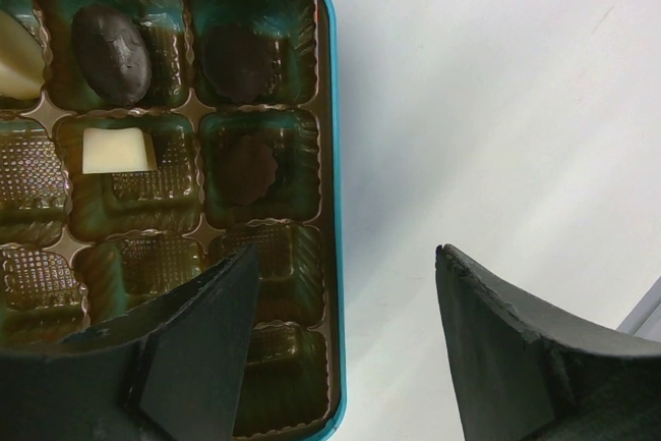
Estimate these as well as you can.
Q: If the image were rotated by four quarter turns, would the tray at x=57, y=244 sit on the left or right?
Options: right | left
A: left
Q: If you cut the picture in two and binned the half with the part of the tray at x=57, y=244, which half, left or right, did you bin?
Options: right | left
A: left
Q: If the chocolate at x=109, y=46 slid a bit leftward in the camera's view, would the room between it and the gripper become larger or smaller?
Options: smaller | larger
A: larger
